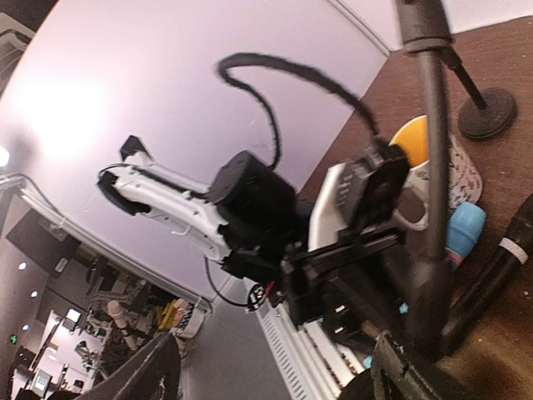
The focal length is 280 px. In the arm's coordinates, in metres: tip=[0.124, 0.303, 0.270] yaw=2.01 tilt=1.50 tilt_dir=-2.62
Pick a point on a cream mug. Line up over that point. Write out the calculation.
Cream mug: at (411, 137)
Where the gripper would land: (480, 397)
Offset right in the image ≈ 0.111 m (as if seen from straight overhead; perspective puts the point's pixel left of the landing spot)
Offset up in the image ≈ 0.276 m
Image right, in the arm's axes = (cos(yaw), sin(yaw)) = (cos(2.01), sin(2.01)) = (-0.425, 0.905)
Image up, in the arm's axes = (-sin(yaw), cos(yaw)) = (-0.905, -0.425)
Move = offset right * image right + offset up * image up = 0.111 * (-0.425, 0.905) + 0.276 * (-0.905, -0.425) = (-0.297, -0.017) m
New position = tip + move = (0.124, 0.303) + (-0.297, -0.017) = (-0.173, 0.286) m
Length of the move = sqrt((-0.297)^2 + (-0.017)^2) = 0.297 m
Lined up already (within 0.02 m)? 0.297 >= 0.02, so no
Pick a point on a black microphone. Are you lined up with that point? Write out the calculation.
Black microphone: at (511, 254)
Where the gripper would land: (480, 397)
Offset right in the image ≈ 0.102 m
Offset up in the image ≈ 0.097 m
Image right, in the arm's axes = (cos(yaw), sin(yaw)) = (cos(2.01), sin(2.01)) = (-0.425, 0.905)
Image up, in the arm's axes = (-sin(yaw), cos(yaw)) = (-0.905, -0.425)
Move = offset right * image right + offset up * image up = 0.102 * (-0.425, 0.905) + 0.097 * (-0.905, -0.425) = (-0.131, 0.051) m
New position = tip + move = (0.124, 0.303) + (-0.131, 0.051) = (-0.007, 0.354) m
Length of the move = sqrt((-0.131)^2 + 0.051^2) = 0.141 m
Lined up (within 0.02 m)? 0.141 >= 0.02, so no
